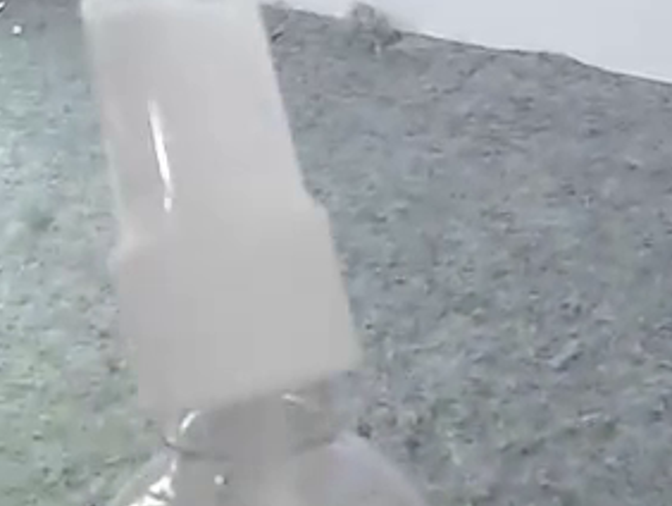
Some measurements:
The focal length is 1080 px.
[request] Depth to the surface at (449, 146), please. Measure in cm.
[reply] Roughly 48.6 cm from the viewpoint.
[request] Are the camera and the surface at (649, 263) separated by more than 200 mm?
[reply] Yep.
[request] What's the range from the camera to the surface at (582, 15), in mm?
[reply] 519 mm.
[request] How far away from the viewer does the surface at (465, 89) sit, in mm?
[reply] Estimated at 518 mm.
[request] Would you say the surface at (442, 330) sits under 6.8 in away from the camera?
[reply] Nope.
